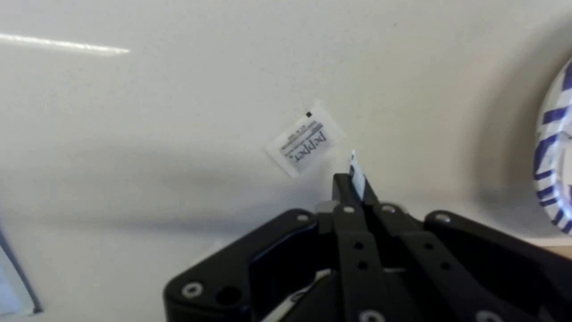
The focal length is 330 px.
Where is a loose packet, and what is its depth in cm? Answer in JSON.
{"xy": [305, 143], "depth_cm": 18.4}
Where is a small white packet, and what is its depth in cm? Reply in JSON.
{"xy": [357, 176], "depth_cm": 16.0}
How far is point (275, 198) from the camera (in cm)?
19.6
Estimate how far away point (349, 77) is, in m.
0.172
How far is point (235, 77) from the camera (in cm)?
16.6
